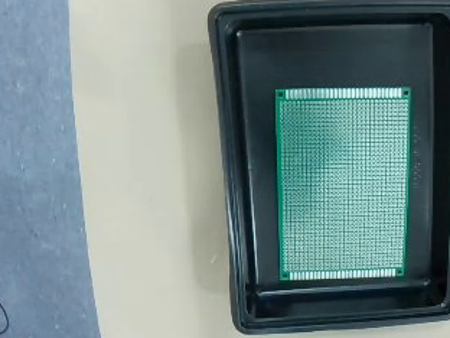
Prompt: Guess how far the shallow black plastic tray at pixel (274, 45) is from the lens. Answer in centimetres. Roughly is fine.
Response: 29

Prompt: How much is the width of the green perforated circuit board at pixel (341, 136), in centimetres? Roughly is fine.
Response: 8

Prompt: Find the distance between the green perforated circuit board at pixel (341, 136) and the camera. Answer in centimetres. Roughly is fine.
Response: 30

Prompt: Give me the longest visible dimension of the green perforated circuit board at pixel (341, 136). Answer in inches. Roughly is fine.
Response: 5

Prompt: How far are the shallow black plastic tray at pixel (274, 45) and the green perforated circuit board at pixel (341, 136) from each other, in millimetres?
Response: 65

